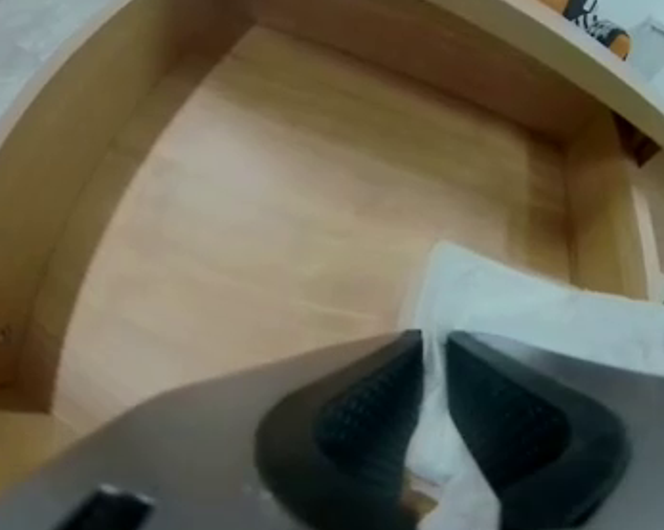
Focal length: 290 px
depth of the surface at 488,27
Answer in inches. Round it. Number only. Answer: 3
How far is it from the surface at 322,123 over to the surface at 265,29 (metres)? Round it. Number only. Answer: 0.11
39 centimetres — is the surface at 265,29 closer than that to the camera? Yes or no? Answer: Yes
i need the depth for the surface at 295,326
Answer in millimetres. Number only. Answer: 148
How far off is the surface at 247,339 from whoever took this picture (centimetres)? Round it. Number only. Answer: 14
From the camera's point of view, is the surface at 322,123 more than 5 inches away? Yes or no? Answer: Yes
